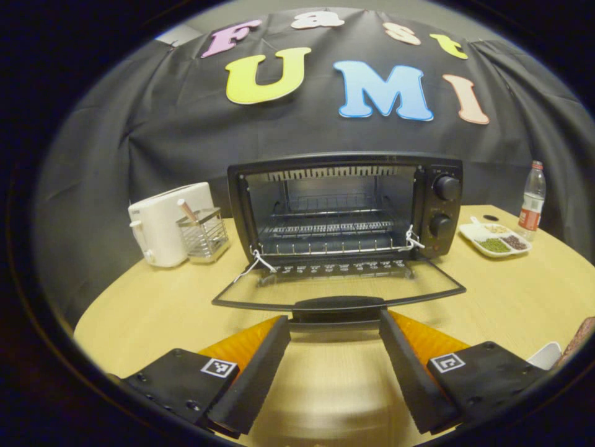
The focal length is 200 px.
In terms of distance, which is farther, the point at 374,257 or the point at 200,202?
the point at 200,202

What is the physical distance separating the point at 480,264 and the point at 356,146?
54.0 cm

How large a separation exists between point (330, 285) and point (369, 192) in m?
0.332

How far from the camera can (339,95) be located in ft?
1.768

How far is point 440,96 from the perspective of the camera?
1.519ft

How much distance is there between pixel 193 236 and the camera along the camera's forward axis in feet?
1.260

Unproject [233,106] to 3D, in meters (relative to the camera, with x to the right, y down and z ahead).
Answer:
(-0.248, -0.473, 0.573)

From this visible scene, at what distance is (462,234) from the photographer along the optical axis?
34.0 centimetres

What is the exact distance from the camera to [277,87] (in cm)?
54.0

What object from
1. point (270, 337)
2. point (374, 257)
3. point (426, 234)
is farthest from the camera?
point (374, 257)

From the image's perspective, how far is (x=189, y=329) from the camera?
20.7cm

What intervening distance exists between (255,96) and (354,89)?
0.346 m

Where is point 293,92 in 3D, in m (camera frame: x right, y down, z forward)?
(-0.035, -0.512, 0.549)

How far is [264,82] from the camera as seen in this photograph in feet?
1.774

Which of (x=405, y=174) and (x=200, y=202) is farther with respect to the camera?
(x=200, y=202)

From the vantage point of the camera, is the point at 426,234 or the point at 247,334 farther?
the point at 426,234

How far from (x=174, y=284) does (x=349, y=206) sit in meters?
0.477

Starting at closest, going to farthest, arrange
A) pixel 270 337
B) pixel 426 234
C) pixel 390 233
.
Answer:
1. pixel 270 337
2. pixel 426 234
3. pixel 390 233

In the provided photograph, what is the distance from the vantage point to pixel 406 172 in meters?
0.247

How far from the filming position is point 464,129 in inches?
18.85

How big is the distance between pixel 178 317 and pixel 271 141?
0.617 metres

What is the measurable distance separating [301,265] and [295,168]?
0.176 metres

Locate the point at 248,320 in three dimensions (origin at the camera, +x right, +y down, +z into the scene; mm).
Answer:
(-69, 141, 226)
